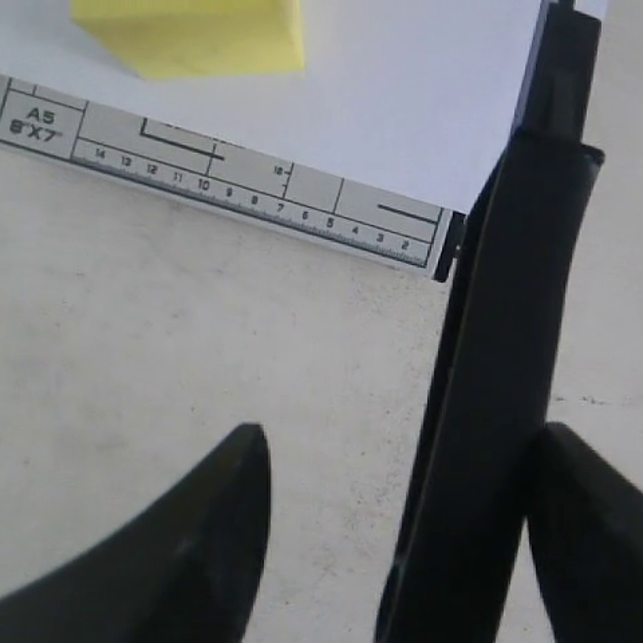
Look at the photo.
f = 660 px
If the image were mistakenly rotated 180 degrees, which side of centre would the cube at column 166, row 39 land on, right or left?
right

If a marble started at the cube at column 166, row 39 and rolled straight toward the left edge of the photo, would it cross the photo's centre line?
no

